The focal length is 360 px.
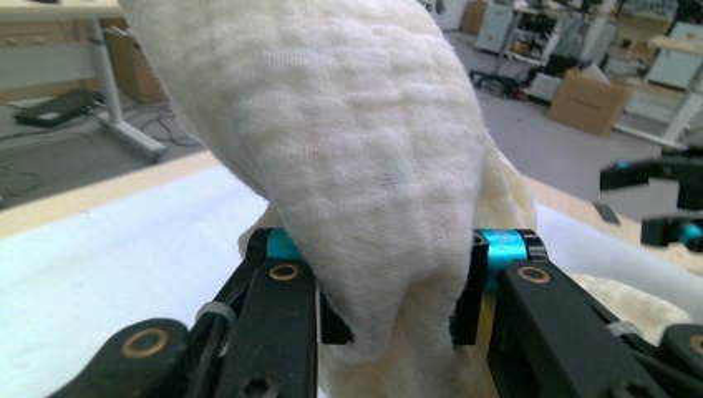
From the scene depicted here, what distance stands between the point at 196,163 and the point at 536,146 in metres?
2.27

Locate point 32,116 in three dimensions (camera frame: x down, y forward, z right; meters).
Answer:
(-0.393, 1.734, -1.548)

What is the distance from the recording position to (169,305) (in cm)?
26.2

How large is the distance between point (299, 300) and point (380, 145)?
33 millimetres

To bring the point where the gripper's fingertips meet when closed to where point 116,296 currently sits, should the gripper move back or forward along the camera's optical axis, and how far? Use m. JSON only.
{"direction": "forward", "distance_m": 0.151}

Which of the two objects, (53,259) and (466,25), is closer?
(53,259)

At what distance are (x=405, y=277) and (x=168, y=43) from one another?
68mm

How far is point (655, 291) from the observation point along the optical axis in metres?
0.35

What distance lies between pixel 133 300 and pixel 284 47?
262 mm

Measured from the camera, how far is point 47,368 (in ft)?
0.71

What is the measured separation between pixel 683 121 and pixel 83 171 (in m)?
3.84

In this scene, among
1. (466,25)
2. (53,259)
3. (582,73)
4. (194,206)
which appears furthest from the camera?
(466,25)

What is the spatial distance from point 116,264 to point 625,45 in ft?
16.50

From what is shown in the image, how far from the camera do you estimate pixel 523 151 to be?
7.035ft

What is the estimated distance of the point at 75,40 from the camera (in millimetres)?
1490

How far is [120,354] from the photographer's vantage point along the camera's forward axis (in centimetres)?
5.3

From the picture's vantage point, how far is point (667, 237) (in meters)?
0.30

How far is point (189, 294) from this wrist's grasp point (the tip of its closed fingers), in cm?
22.0

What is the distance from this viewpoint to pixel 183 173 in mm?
415

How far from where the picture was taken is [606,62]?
115.55 inches

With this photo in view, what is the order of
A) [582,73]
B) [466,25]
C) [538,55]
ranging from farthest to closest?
[466,25] > [538,55] > [582,73]

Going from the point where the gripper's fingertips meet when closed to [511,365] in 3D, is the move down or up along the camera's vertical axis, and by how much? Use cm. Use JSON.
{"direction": "down", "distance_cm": 2.7}

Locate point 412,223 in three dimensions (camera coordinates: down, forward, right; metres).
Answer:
(0.005, 0.070, 0.012)

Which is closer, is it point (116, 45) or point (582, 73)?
point (116, 45)

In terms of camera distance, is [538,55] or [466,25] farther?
[466,25]

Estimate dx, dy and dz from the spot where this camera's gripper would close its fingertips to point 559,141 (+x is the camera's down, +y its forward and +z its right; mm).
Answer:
(-378, 2264, 1382)

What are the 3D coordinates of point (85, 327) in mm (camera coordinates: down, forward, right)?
(88, 240, -179)
